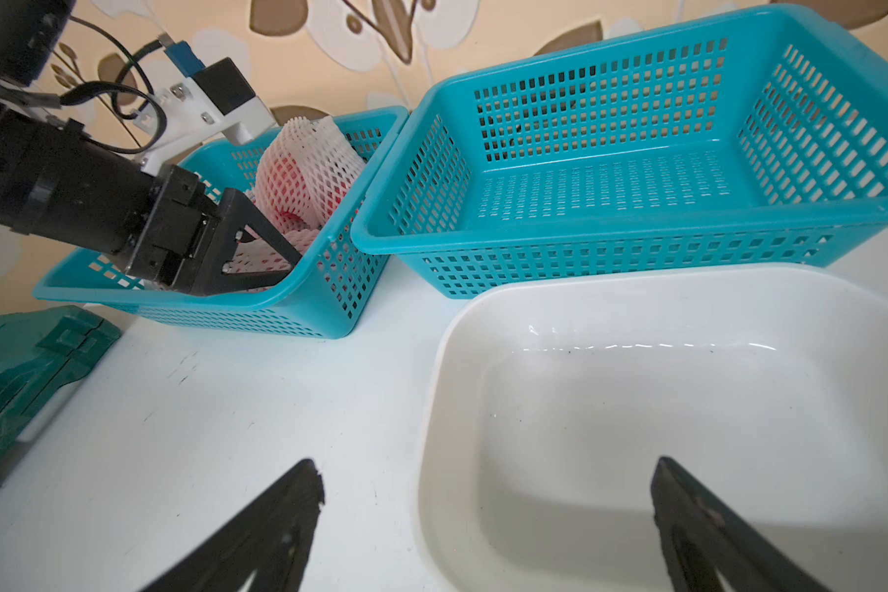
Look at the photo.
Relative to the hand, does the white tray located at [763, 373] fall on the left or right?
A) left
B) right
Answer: B)
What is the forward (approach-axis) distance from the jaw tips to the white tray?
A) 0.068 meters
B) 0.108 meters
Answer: B)
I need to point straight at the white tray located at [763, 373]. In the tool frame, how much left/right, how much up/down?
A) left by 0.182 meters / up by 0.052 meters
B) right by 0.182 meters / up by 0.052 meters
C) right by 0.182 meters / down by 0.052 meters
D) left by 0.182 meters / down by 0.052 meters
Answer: C)
